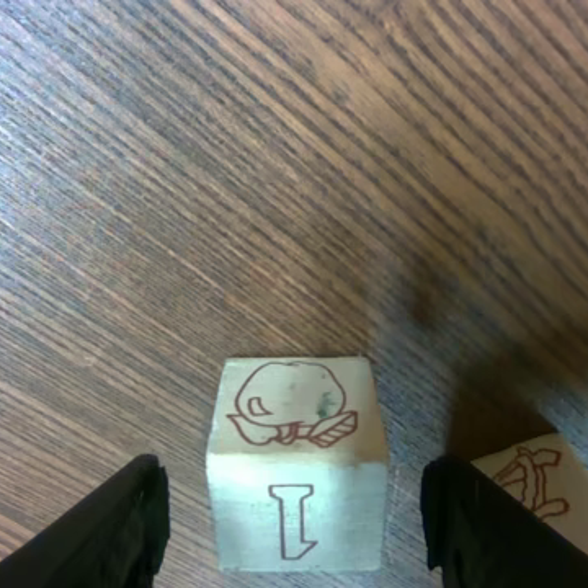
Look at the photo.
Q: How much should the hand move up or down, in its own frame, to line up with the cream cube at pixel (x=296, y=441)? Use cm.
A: 1.1 centimetres up
